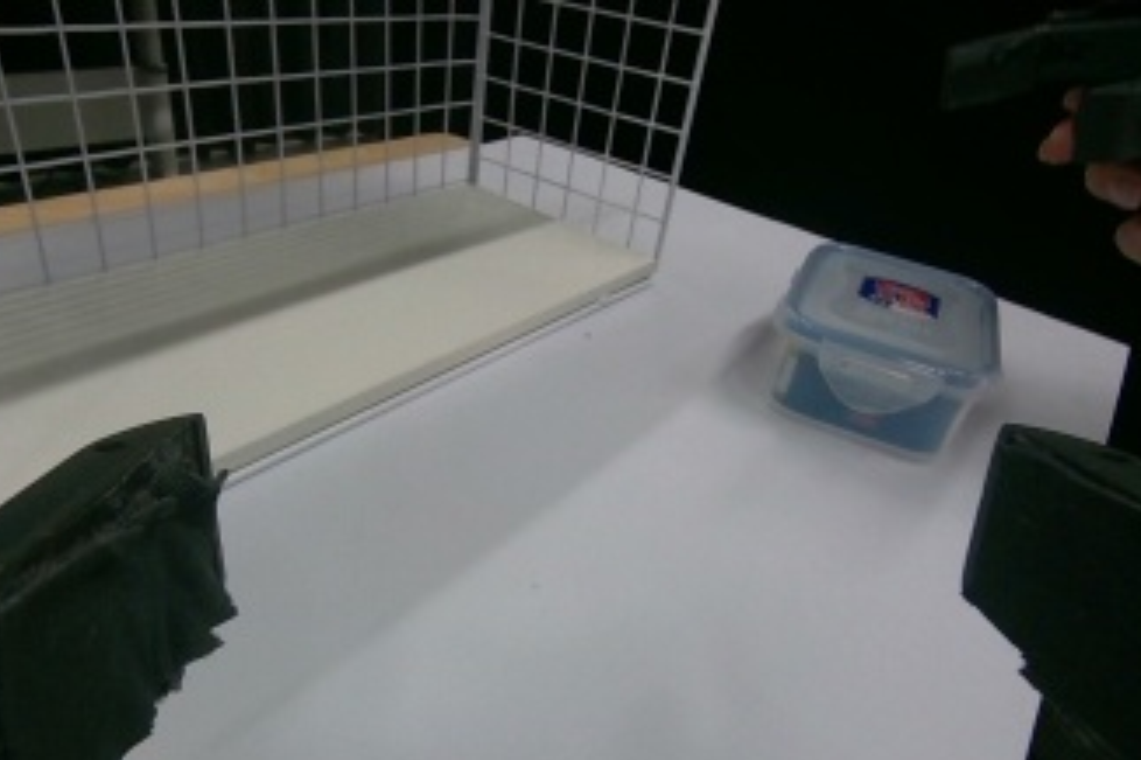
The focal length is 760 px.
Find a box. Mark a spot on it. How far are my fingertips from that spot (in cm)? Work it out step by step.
Where the fingertips would meet: at (590, 464), depth ≈ 11.2 cm
Box: at (887, 344), depth ≈ 31.7 cm
Forward = object depth - fingertip depth = 31.7 - 11.2 = 20.5 cm
Right of the fingertips ≈ 14.4 cm
Down from the fingertips ≈ -3.8 cm
Distance = sqrt(forward^2 + right^2 + down^2) = sqrt(20.5^2 + 14.4^2 + (-3.8)^2) = 25.3 cm
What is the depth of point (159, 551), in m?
0.078
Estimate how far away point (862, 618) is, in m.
0.255
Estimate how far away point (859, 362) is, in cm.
32.0
